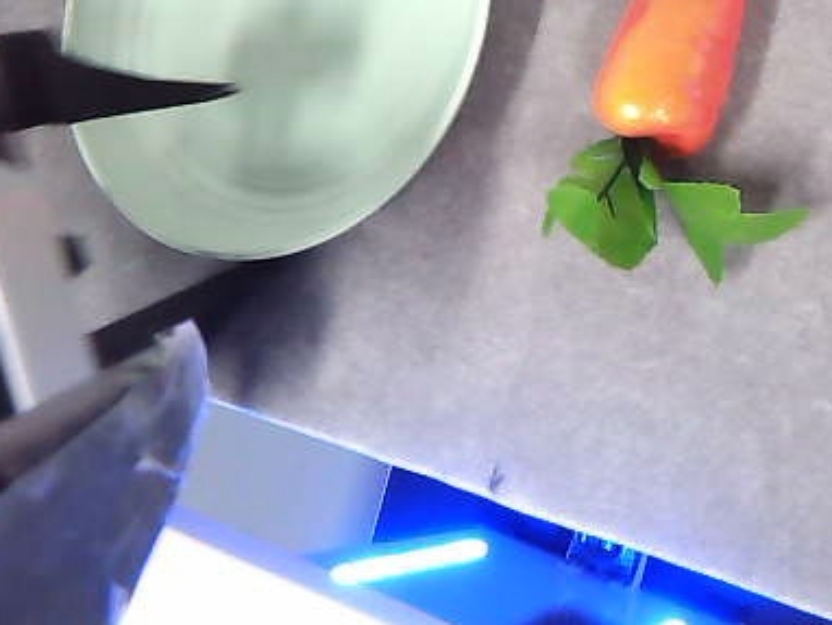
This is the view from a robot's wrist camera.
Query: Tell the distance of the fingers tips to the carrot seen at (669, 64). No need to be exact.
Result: About 18 cm.
